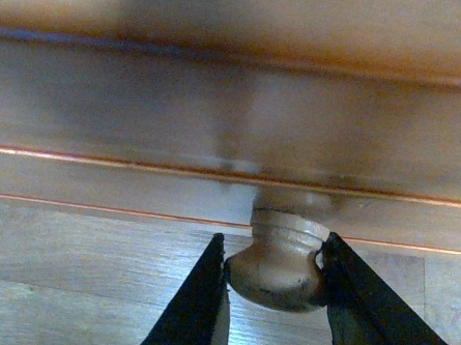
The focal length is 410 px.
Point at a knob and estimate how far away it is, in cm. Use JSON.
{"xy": [279, 263], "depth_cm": 8.7}
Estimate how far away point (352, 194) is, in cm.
8.1
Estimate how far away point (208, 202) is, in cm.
9.7
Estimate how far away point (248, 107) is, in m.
0.059
